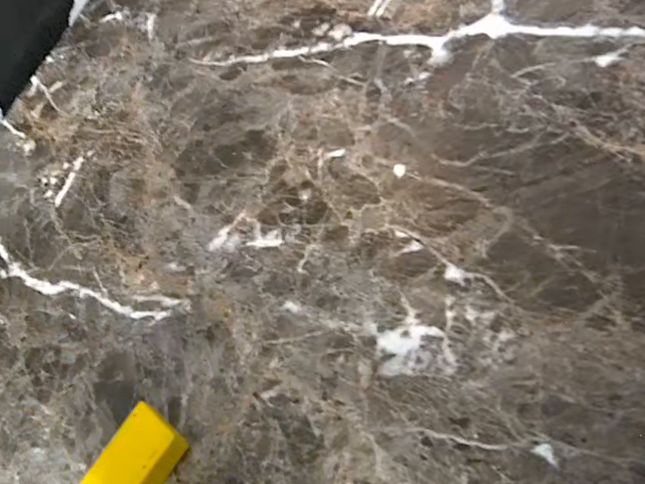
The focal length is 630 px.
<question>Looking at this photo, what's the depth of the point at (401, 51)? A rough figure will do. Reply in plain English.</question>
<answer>Roughly 36 cm from the viewpoint.</answer>
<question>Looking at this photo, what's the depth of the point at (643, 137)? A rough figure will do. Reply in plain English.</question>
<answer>Roughly 29 cm from the viewpoint.</answer>
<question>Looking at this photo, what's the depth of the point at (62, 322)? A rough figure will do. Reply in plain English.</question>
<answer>Roughly 35 cm from the viewpoint.</answer>
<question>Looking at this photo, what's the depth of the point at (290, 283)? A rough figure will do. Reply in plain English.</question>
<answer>Roughly 31 cm from the viewpoint.</answer>
